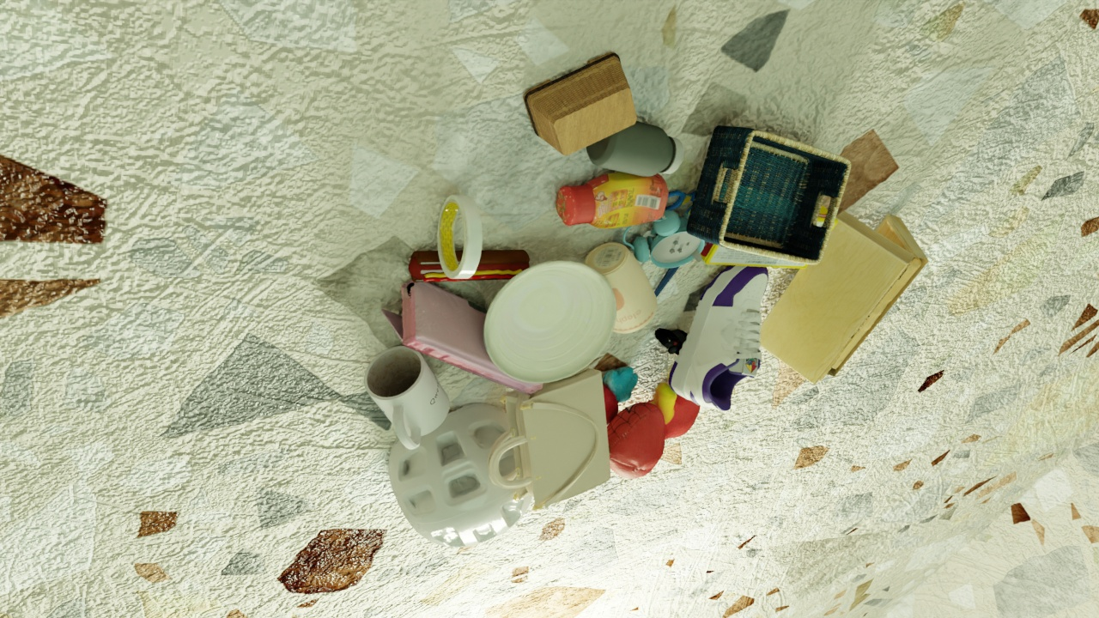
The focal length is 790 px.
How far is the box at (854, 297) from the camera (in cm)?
123.1
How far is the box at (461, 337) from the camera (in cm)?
102.8
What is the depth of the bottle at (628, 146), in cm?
91.1
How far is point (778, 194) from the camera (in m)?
0.969
